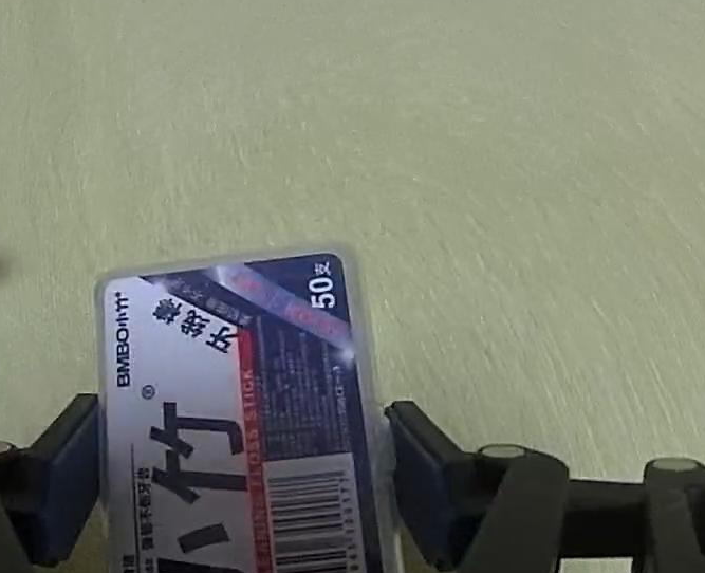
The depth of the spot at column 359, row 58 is 10.3 inches.
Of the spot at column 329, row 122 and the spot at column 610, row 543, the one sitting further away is the spot at column 329, row 122.
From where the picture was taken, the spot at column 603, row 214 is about 8.9 inches away.
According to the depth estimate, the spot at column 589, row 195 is 9.1 inches from the camera.
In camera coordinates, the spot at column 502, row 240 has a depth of 8.8 inches.
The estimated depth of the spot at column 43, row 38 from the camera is 10.6 inches.
